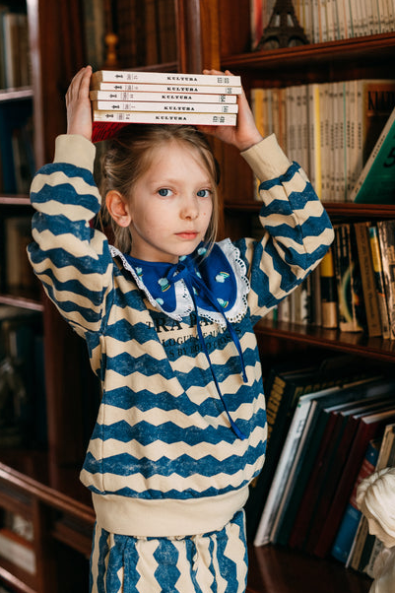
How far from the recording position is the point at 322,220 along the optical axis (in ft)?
3.91

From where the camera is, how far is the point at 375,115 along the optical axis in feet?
4.55

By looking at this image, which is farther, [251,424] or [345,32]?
[345,32]

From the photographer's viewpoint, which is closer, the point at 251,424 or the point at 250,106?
the point at 251,424

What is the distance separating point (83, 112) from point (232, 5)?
658mm

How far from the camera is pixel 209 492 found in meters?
1.09

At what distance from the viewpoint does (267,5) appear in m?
1.49

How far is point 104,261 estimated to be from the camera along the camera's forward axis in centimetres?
102

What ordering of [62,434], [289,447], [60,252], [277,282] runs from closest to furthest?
[60,252] < [277,282] < [289,447] < [62,434]

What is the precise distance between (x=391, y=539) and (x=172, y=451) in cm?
37

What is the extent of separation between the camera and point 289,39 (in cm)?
142

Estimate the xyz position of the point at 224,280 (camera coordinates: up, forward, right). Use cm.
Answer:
(3, 119, 5)

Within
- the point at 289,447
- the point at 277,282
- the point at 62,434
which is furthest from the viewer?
the point at 62,434

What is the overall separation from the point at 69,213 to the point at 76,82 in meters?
0.23

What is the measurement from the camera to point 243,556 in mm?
1155

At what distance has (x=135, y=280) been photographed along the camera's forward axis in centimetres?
110

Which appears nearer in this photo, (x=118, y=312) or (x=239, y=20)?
(x=118, y=312)

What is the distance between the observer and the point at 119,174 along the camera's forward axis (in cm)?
114

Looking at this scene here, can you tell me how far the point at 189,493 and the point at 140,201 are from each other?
485 mm

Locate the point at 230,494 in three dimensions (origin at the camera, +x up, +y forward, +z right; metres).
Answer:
(-0.33, 1.13, 0.06)

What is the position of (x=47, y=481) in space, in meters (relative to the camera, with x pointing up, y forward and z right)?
(-0.52, 1.87, -0.42)

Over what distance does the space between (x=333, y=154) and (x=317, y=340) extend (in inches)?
15.7

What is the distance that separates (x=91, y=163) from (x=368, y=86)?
0.67 metres
